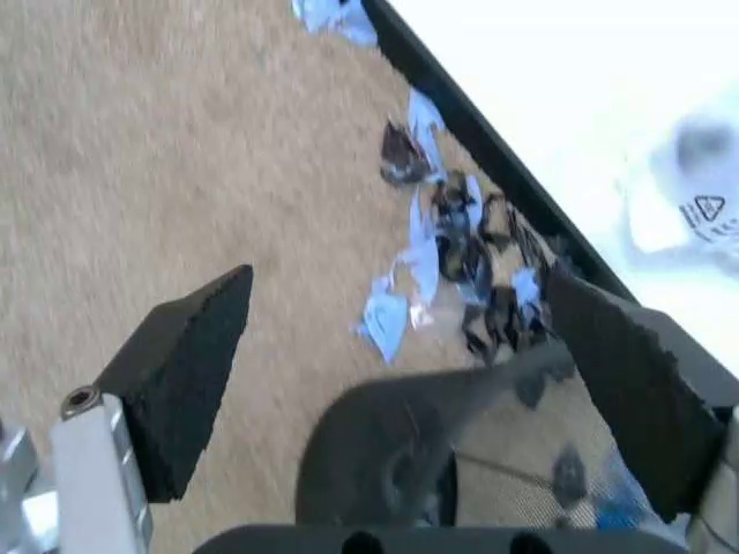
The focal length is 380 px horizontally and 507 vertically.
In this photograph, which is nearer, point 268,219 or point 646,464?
point 646,464

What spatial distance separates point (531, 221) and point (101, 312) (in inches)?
20.18

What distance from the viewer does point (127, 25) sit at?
36.3 centimetres

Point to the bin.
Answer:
(381, 439)

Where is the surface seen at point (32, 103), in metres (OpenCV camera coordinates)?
(-0.296, -0.117, 0.328)

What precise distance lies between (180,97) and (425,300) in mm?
313

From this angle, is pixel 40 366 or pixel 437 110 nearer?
pixel 40 366

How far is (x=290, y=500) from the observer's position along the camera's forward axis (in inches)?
15.20

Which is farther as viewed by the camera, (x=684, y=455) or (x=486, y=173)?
(x=486, y=173)

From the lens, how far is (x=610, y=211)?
452 millimetres

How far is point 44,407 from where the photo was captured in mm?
313

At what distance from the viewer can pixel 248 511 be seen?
370 mm

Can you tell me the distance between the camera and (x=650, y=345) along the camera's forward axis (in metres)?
0.084

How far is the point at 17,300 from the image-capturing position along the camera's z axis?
0.312 metres

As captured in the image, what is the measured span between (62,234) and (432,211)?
1.247ft

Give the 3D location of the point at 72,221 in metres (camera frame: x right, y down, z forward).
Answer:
(-0.265, -0.039, 0.332)

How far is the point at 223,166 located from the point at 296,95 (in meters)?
0.104

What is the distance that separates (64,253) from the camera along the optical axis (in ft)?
1.076
